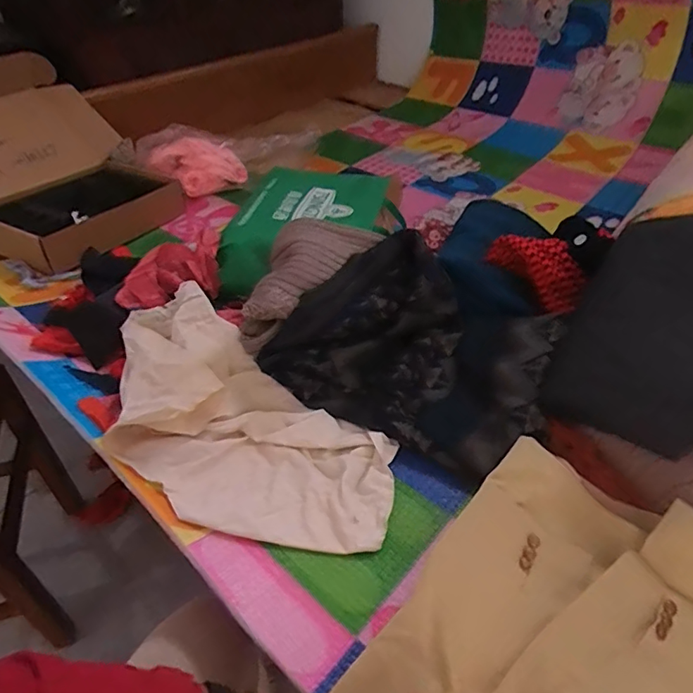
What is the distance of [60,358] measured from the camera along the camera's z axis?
2.671ft

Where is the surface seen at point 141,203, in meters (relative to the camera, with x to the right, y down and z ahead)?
(-0.442, -0.309, 1.113)

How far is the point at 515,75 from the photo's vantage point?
172.7cm

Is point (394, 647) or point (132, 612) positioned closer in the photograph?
point (394, 647)

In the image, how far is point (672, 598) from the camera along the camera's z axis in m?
0.545

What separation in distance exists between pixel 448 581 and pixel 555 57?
5.571 feet

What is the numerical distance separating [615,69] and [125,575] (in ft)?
6.589

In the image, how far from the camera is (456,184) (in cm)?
141.1

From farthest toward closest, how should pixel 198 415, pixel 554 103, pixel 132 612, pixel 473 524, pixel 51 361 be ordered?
pixel 554 103
pixel 132 612
pixel 51 361
pixel 198 415
pixel 473 524

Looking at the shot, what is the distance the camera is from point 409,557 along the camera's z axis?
24.11 inches

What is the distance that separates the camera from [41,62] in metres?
1.245

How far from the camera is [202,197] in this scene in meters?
1.300

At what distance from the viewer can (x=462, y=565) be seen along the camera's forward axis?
1.826 feet

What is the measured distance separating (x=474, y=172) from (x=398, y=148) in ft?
0.890

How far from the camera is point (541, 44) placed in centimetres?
164.7

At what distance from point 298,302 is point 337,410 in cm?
17.0

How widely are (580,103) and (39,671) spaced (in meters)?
1.870

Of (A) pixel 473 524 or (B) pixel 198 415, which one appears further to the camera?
(B) pixel 198 415

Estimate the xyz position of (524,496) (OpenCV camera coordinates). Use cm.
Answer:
(21.5, 18.2, 62.4)

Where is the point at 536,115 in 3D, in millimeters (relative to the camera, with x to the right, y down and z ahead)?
(628, -763, 1710)

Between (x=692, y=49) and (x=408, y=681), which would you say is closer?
(x=408, y=681)

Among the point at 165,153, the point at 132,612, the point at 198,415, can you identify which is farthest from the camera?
the point at 165,153

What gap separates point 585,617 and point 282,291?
53.5cm
